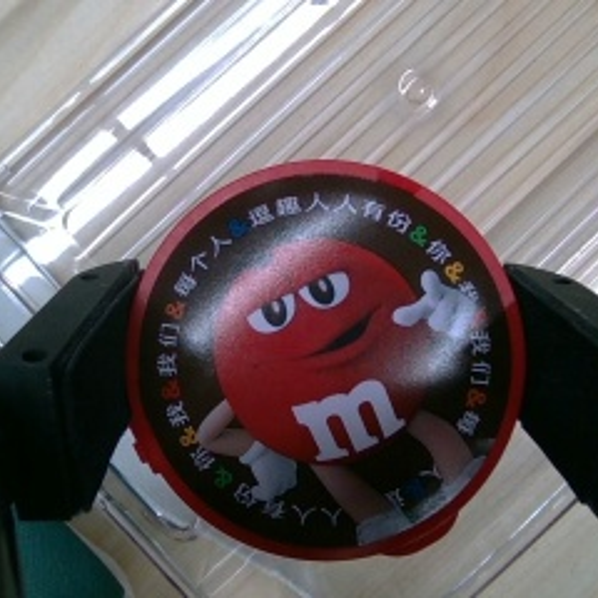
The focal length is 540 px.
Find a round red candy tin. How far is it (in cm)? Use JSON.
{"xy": [325, 355], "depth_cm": 7.6}
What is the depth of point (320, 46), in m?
0.178
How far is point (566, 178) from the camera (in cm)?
17.7
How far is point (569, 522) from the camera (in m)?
0.174
